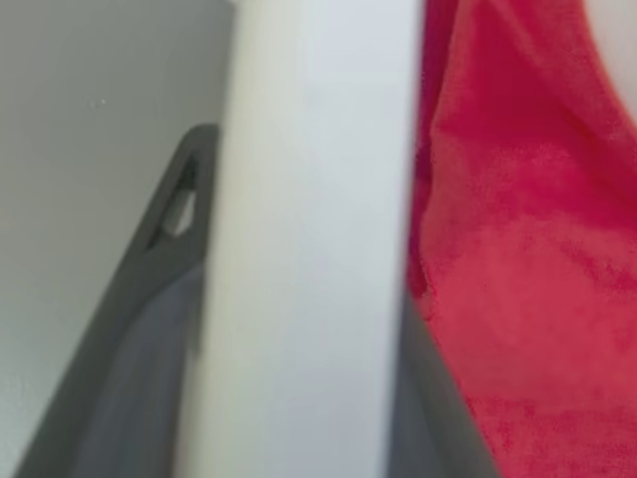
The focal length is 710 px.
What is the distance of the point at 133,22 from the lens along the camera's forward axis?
0.630ft

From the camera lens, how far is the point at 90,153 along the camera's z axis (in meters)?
0.200

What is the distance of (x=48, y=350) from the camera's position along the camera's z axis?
21.5 cm

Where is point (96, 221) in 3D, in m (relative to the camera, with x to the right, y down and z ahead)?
(-0.066, -0.005, 0.207)

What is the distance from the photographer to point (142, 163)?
0.205 m

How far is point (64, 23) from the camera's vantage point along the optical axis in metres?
0.187

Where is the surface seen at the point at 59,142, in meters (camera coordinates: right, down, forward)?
(-0.075, -0.027, 0.197)

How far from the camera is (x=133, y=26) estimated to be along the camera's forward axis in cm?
19.2

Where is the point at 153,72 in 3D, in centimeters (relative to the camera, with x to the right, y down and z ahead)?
(-4.8, -4.8, 19.8)

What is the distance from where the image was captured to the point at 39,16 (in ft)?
0.603

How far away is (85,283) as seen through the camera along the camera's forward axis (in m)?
0.212

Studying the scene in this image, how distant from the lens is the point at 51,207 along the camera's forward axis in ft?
0.662
